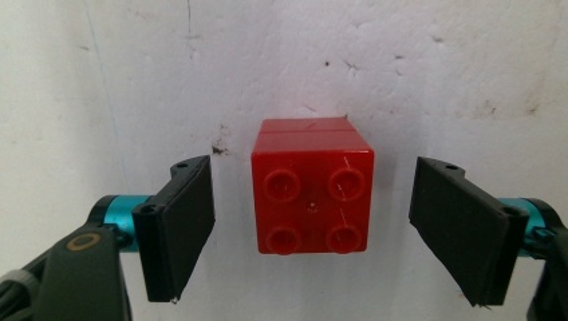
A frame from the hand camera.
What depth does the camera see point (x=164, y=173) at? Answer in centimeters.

approx. 11.2 centimeters

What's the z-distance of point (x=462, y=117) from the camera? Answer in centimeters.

approx. 10.5 centimeters

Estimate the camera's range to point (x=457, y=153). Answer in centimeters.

approx. 11.0 centimeters

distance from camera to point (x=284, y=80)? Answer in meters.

approx. 0.100 meters

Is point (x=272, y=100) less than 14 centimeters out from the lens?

yes

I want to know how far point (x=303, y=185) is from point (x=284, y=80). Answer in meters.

approx. 0.045 meters

